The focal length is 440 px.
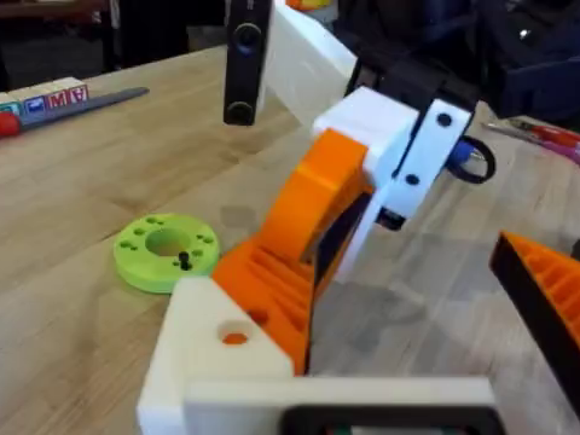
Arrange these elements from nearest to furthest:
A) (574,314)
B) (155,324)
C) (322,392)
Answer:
(322,392) < (574,314) < (155,324)

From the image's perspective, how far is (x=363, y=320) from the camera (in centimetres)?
37.1

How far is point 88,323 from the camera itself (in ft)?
1.083

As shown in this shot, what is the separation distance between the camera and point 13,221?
1.333ft

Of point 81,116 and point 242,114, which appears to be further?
point 81,116

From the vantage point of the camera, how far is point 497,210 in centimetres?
54.6

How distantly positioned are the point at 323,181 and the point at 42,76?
10.431 feet

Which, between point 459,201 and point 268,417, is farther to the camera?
point 459,201

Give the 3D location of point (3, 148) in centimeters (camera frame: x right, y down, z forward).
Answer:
(-32.5, -7.9, 50.0)

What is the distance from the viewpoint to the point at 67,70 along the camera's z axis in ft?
9.506

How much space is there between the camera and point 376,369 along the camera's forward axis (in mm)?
335

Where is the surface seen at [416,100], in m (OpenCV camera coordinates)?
(0.061, -0.056, 0.213)

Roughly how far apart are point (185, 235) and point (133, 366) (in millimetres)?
130

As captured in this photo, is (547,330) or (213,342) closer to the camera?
(213,342)

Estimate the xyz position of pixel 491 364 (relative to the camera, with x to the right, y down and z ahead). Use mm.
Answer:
(163, 119, 355)

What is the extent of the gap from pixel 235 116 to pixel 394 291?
0.694 feet

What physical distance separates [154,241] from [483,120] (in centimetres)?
64.6

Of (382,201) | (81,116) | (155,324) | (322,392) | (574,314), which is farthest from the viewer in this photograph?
(81,116)

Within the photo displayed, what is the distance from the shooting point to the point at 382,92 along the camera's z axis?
21.9 cm

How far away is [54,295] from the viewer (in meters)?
0.346

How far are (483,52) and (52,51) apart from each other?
11.599ft

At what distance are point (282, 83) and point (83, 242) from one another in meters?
0.233

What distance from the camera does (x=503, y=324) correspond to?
393 millimetres
